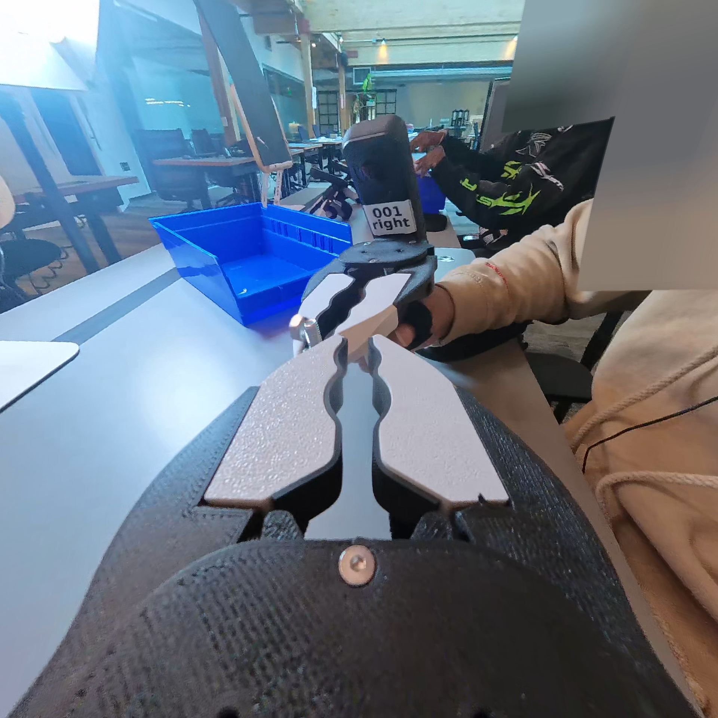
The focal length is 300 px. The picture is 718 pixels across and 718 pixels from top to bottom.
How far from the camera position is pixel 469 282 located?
0.318m

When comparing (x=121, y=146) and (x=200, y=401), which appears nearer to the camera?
(x=200, y=401)

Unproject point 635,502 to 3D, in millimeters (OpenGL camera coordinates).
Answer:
(179, -93, -195)

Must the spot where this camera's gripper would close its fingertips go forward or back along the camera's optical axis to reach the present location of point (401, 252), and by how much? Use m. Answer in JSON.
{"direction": "forward", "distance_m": 0.085}

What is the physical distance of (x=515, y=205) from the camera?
2.774 ft

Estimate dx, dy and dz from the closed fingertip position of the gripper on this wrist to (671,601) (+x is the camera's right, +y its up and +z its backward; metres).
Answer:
(0.187, -0.154, -0.036)

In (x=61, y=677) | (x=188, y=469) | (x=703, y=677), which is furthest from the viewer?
(x=703, y=677)

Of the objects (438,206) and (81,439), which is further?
(438,206)

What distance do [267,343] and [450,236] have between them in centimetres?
71.7

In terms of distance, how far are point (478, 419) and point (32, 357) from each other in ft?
1.679

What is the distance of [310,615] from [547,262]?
39.6cm

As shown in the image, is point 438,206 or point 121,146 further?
point 121,146

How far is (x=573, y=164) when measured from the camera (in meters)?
0.787

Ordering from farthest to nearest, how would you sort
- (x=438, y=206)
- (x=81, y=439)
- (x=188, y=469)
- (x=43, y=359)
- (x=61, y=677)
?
(x=438, y=206) → (x=43, y=359) → (x=81, y=439) → (x=188, y=469) → (x=61, y=677)

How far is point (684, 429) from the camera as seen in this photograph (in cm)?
19.7

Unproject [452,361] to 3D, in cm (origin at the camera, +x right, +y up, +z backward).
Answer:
(11.1, -0.3, -35.8)

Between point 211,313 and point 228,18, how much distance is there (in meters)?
1.118

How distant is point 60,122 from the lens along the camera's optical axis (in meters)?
3.575

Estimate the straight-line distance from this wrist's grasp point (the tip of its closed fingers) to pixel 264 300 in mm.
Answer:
307

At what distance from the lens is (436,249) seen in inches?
27.27

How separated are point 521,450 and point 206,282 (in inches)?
18.98

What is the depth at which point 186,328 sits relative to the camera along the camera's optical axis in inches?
16.65

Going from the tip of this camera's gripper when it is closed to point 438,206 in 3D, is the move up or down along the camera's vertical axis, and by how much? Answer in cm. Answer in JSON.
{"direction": "up", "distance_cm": 53.9}

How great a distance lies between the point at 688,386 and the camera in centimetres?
20.2

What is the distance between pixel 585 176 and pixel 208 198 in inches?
135.44

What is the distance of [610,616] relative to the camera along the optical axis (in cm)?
4.8

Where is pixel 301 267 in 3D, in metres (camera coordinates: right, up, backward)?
(-0.116, 0.184, -0.603)
